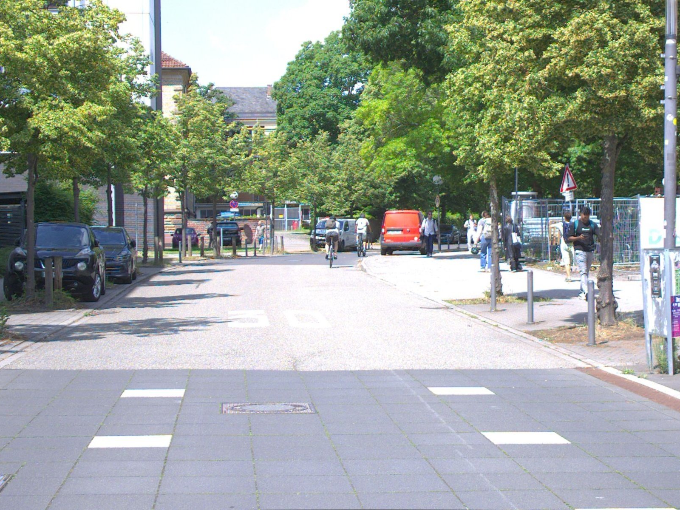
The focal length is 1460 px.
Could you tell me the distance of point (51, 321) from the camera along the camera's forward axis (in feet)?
76.2

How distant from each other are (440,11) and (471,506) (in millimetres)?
35626

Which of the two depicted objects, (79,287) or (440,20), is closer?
(79,287)

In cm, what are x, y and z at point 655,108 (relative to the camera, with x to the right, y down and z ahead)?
(383, -177, 1764)

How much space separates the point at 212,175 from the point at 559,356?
42886 millimetres

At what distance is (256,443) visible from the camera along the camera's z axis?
407 inches

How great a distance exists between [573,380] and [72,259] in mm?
14611

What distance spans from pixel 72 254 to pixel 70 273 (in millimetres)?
839

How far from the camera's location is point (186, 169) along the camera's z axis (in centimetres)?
5125

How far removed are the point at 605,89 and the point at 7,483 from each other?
35.8ft

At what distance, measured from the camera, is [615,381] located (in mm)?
14600

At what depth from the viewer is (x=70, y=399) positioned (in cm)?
1286

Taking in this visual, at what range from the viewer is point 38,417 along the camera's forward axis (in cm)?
1166

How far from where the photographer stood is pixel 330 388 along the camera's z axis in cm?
1376

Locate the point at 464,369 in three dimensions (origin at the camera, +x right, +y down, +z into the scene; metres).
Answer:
(1.33, 1.22, 15.59)

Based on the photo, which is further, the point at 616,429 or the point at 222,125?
the point at 222,125

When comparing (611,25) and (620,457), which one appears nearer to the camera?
(620,457)

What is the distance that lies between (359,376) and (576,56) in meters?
5.56

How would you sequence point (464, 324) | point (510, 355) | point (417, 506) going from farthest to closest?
point (464, 324) > point (510, 355) > point (417, 506)

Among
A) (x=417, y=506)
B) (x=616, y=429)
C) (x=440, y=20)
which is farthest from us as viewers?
(x=440, y=20)

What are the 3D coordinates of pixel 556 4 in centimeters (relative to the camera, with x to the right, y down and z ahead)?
(274, -314, 1832)

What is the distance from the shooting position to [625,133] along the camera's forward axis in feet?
58.8

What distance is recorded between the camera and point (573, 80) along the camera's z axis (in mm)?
18594
